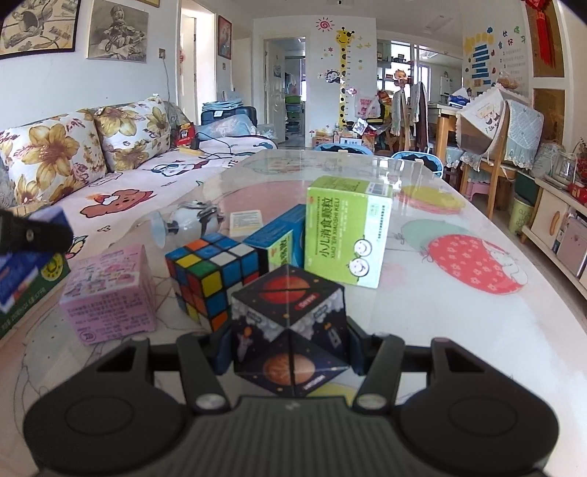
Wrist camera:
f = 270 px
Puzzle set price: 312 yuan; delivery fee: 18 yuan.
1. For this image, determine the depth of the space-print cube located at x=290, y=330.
98 millimeters
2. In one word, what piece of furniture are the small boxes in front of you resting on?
Table
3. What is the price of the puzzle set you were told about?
312 yuan
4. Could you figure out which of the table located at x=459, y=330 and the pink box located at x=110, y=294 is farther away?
the table
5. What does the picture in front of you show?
It shows black gripper fingers around a dark, planet-patterned cube on a table, with a puzzle cube and several small boxes behind it.
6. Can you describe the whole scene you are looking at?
A pale tabletop with colourful printed patterns holds a dark cube between black gripper fingers, along with a puzzle cube, a pink box, a green and white box and other small items. Behind it is a home interior with floral cushions on the left, pictures on the walls and a doorway. On the right there are chairs, shelves and a cluttered work area.
